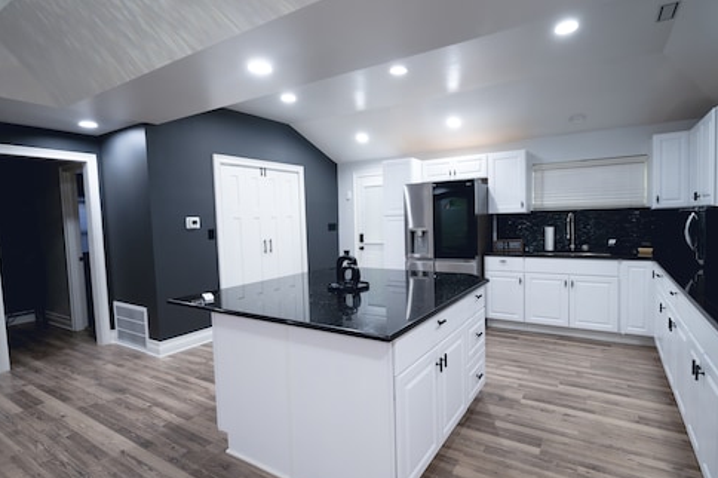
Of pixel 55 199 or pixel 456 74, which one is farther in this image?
pixel 55 199

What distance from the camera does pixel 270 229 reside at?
5.01 metres

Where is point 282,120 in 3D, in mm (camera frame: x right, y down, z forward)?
(-1027, -1617, 5072)

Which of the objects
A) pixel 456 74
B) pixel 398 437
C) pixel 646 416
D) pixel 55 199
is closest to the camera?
pixel 398 437

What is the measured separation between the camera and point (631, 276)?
358 cm

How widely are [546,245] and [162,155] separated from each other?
4493 mm

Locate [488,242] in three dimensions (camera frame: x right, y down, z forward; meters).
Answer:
(1.69, 0.05, 4.60)

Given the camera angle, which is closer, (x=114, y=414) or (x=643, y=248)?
(x=114, y=414)

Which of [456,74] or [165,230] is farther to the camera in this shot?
[165,230]

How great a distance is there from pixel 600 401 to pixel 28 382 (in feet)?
15.8

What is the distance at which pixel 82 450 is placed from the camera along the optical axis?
92.2 inches

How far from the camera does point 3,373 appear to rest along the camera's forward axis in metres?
3.68

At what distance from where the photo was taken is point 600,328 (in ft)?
12.2

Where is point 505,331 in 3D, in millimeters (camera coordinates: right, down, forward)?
(1757, 1107, 4242)

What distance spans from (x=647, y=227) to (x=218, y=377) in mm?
4516

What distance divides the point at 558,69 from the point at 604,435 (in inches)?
115

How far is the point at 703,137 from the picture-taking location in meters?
2.57

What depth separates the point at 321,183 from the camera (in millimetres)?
5823

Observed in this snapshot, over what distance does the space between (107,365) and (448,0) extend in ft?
14.0

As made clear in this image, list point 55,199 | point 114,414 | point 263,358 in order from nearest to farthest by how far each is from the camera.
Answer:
point 263,358 < point 114,414 < point 55,199

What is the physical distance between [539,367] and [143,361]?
3860 millimetres

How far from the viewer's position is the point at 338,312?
1.85 meters

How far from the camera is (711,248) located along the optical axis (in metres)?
2.45
